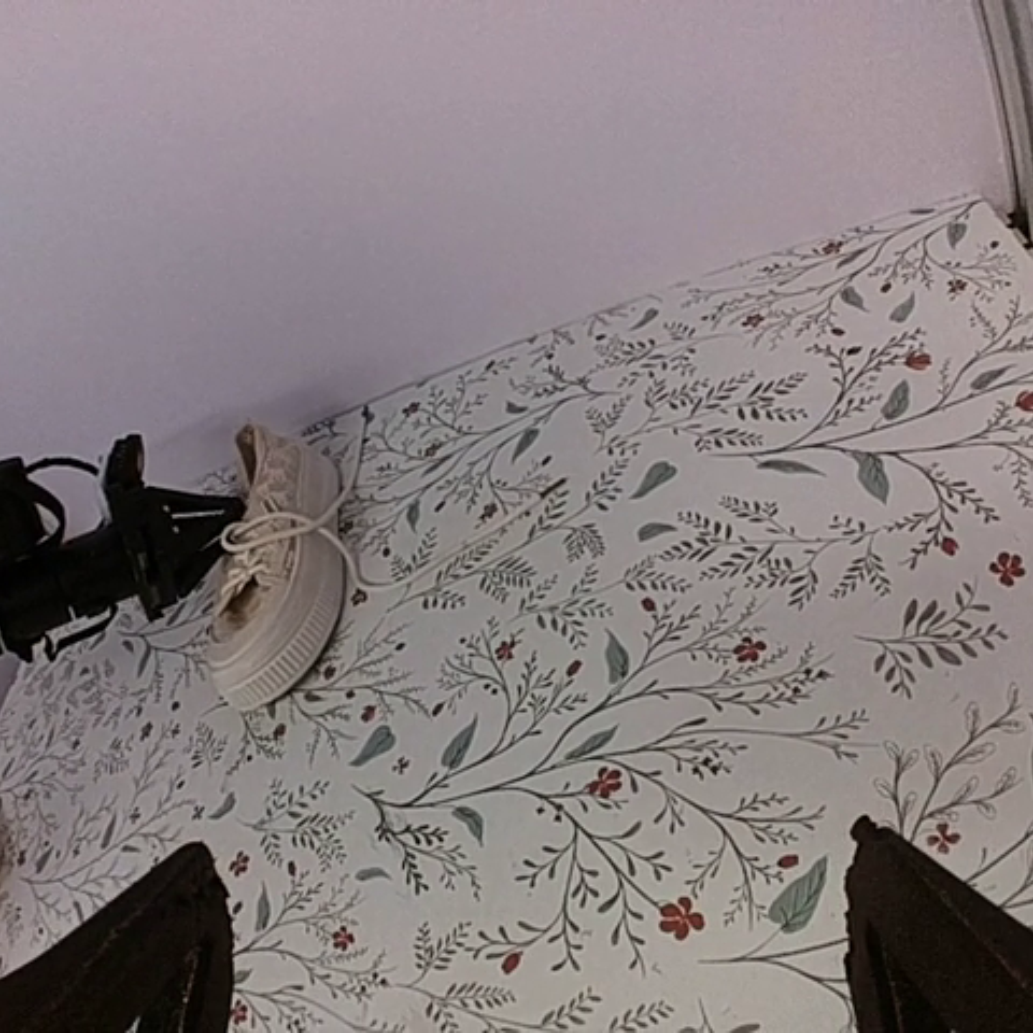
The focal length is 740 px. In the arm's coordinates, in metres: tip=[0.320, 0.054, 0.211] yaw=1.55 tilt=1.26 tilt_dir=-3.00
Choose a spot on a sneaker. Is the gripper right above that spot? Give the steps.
Sneaker: pixel (278, 603)
Going straight down, the gripper lands at: (797, 990)
Offset right in the picture ≈ -0.269 m
Offset up in the picture ≈ 0.255 m
Picture right, in the arm's axes = (cos(yaw), sin(yaw)) = (cos(1.55), sin(1.55)) = (0.021, 1.000)
Picture up, in the arm's axes = (-sin(yaw), cos(yaw)) = (-1.000, 0.021)
Move = offset right · picture right + offset up · picture up = -0.269 · (0.021, 1.000) + 0.255 · (-1.000, 0.021) = (-0.261, -0.264) m
Goal = tip + move = (0.320, 0.054) + (-0.261, -0.264) = (0.059, -0.210) m
Length of the move = √((-0.261)² + (-0.264)²) = 0.371 m
Lined up (within 0.02 m)? 0.371 ≥ 0.02, so no
